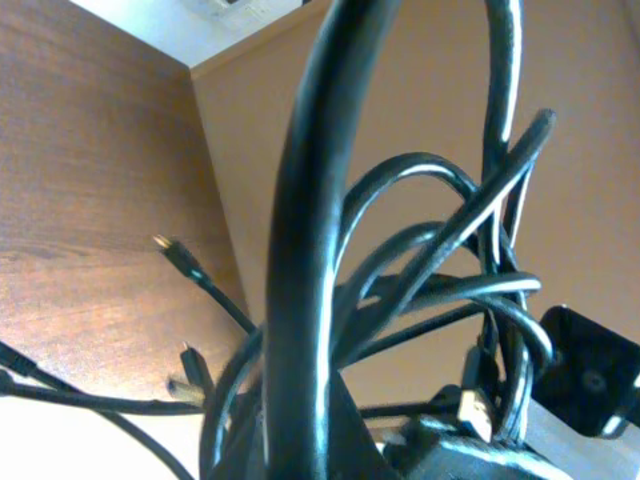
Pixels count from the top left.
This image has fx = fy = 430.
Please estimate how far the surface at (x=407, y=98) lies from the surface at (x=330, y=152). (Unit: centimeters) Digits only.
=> 79.3
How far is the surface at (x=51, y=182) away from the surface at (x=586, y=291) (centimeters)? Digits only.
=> 79.0
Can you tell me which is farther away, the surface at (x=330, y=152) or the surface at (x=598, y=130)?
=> surface at (x=598, y=130)
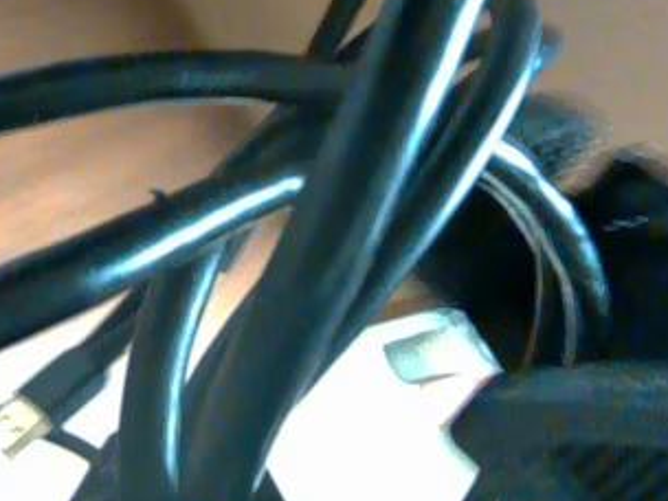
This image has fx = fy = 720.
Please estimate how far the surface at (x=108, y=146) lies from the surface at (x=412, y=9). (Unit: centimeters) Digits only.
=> 63.9
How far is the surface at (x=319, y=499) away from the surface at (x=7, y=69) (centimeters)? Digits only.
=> 51.3
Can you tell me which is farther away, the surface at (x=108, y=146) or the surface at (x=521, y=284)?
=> surface at (x=108, y=146)
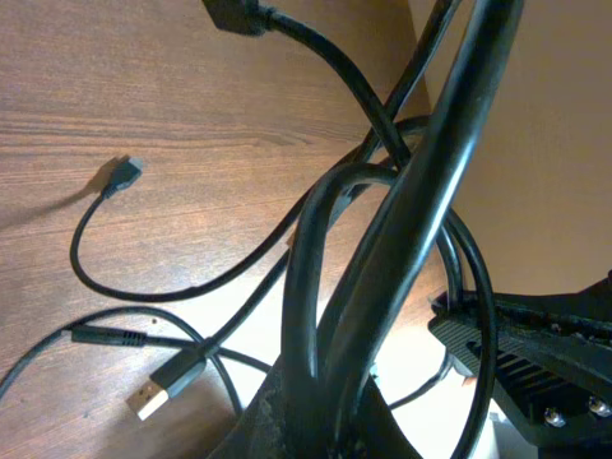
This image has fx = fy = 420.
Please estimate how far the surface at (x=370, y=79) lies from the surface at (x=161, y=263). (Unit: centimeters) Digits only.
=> 48.9
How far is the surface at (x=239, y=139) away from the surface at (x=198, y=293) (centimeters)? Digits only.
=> 19.6
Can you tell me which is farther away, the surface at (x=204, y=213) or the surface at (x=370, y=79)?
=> surface at (x=370, y=79)
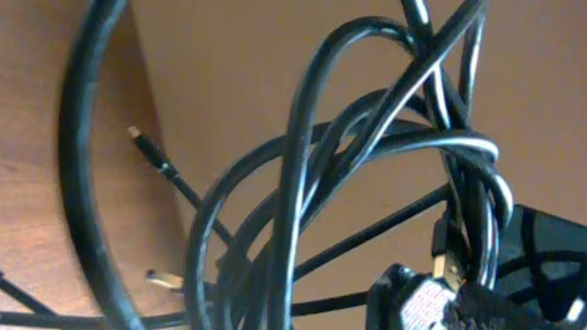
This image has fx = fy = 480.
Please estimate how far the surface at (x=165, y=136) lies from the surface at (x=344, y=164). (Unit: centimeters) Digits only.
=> 85.7
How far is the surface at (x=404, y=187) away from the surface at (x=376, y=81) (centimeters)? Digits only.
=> 18.1
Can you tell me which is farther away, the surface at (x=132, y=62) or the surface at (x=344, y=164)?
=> surface at (x=132, y=62)
